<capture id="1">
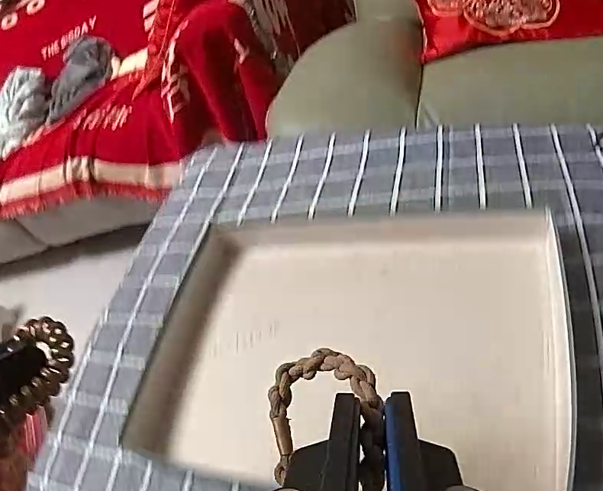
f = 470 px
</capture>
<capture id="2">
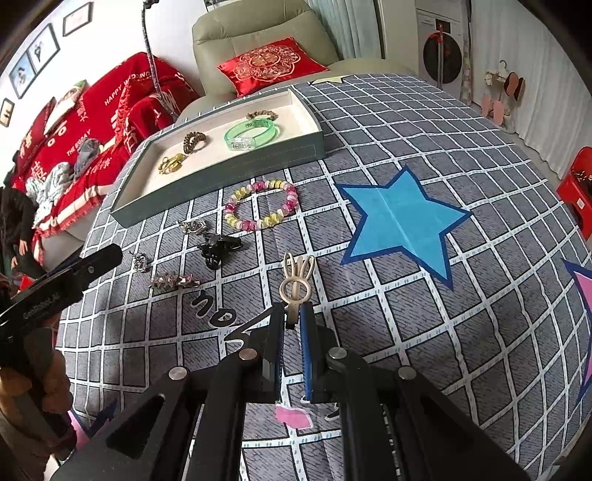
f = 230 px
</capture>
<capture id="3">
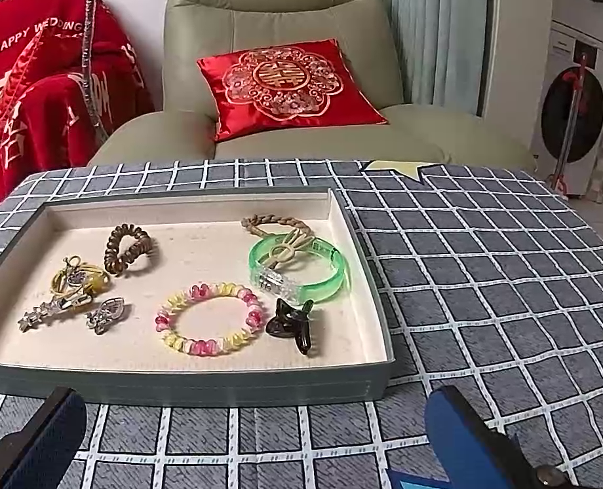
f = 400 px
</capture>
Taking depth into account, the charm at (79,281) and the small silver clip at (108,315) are 0.053 m apart.
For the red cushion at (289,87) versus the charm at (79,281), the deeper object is the red cushion.
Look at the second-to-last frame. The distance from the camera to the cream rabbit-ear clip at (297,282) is 0.141 m.
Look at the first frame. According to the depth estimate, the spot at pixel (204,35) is 0.859 m from the camera.
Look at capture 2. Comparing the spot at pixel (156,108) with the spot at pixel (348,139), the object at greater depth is the spot at pixel (156,108).
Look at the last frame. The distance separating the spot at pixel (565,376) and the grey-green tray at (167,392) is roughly 0.267 m.
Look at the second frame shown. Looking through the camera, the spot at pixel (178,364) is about 0.146 m away.
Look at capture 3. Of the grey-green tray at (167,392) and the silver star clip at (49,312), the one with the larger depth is the silver star clip.
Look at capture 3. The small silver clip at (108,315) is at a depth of 0.257 m.
